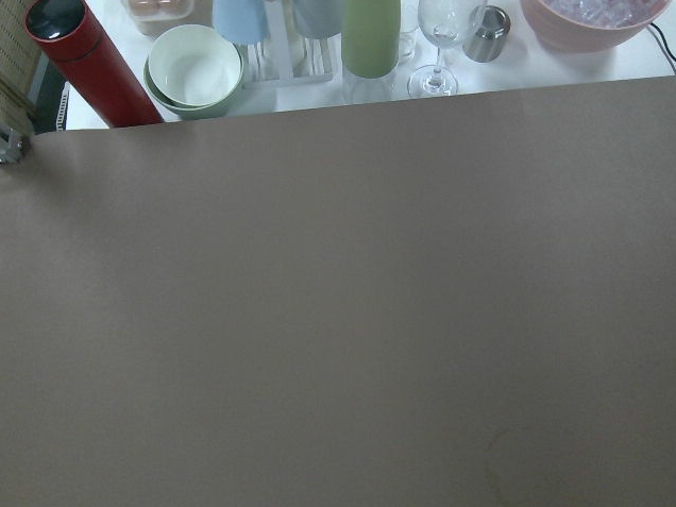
Operator: how much farther is the surface at x=472, y=57 compared to the surface at x=267, y=327
Measure in centimeters. Return JSON.
Robot: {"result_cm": 13.0}
Operator: Please report the distance between the lens and the surface at x=487, y=227. Measure in centimeters. Return JSON.
Robot: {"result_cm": 49.5}
Operator: Is the surface at x=420, y=395 less than 20 cm out from the lens? Return JSON.
Robot: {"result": false}
Operator: the camera and the surface at x=195, y=296 more than 80 cm apart? Return JSON.
Robot: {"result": false}
Operator: Is it more than 40 cm from the camera to the surface at x=288, y=254? Return JSON.
Robot: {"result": true}
Operator: How far does the camera sit from the surface at x=534, y=224 in centimeters? Return JSON.
Robot: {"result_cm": 49.4}
